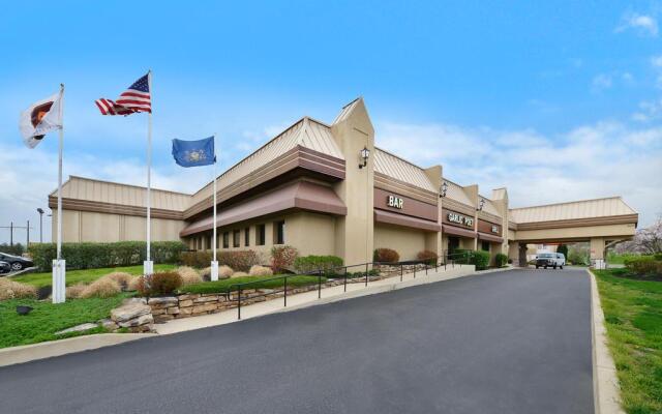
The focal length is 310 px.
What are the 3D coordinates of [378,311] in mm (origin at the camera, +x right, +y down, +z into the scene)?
(1399, 3091, 9359)

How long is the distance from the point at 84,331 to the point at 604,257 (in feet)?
148

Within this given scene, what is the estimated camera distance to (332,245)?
53.0 feet

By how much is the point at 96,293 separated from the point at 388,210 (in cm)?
1423

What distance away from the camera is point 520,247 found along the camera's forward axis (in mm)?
43594

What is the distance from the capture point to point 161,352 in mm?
6309

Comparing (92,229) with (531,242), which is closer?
(92,229)

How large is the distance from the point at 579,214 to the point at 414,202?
27.0 m

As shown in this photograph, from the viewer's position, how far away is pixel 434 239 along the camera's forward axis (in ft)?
74.8

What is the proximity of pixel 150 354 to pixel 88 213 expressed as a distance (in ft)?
86.1

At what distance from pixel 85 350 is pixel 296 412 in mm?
5456

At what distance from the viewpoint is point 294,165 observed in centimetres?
1415

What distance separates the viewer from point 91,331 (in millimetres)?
6984

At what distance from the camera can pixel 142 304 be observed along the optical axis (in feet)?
27.2

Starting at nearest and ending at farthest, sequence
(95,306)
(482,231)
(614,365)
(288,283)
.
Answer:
(614,365) < (95,306) < (288,283) < (482,231)

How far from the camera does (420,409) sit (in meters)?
3.93

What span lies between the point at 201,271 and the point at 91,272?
7549mm

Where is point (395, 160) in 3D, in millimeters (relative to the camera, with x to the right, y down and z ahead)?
(4509, -3210, 21953)

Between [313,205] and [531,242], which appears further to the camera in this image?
[531,242]

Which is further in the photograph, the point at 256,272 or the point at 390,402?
the point at 256,272

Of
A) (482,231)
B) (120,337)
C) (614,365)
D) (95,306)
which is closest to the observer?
(614,365)

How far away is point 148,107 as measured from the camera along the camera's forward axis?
1149cm

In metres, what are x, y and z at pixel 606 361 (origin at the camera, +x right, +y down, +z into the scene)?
(4.48, 2.52, 5.12)
